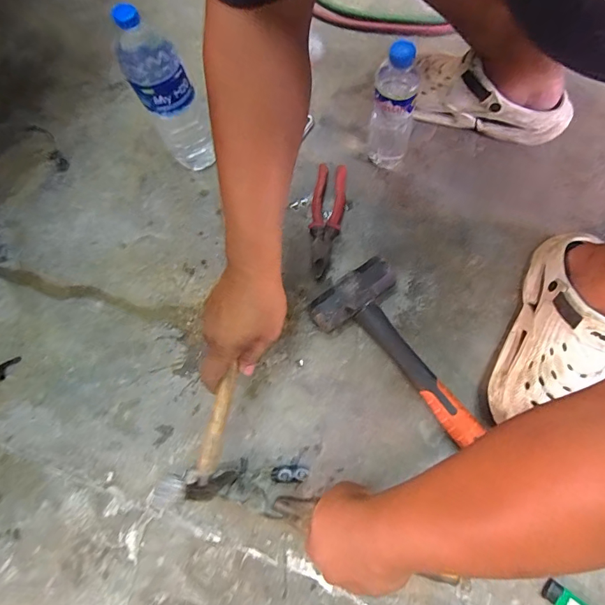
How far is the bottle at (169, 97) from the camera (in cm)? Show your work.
Edge pixels: (114, 4), (209, 166)
Actual size across the line of sight ≈ 27.5 cm
Size in pixels = √((209 − 114)² + (166 − 4)²) = 188 px
Focal length ≈ 390 px
Distance from the camera = focal length × actual size ÷ size in pixels = 390 × 27.5 ÷ 188 = 57.0 cm
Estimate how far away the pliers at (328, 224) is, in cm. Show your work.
Edge pixels: (338, 165), (317, 281)
Actual size across the line of sight ≈ 18.7 cm
Size in pixels = √((338 − 317)² + (281 − 165)²) = 118 px
Distance from the camera = focal length × actual size ÷ size in pixels = 390 × 18.7 ÷ 118 = 61.8 cm
